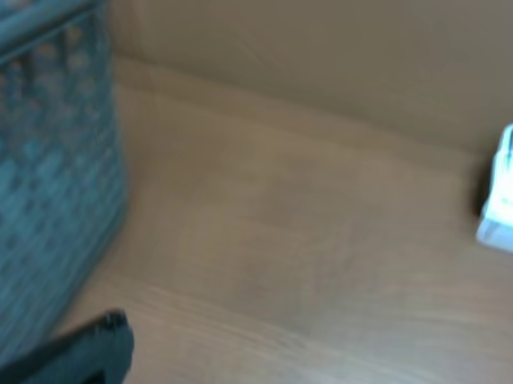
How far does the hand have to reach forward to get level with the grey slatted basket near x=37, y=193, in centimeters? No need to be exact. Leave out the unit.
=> 16
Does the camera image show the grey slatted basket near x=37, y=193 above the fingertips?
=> yes
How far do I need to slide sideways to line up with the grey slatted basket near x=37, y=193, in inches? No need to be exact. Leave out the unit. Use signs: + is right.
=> -8
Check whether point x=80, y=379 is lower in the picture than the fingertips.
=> yes
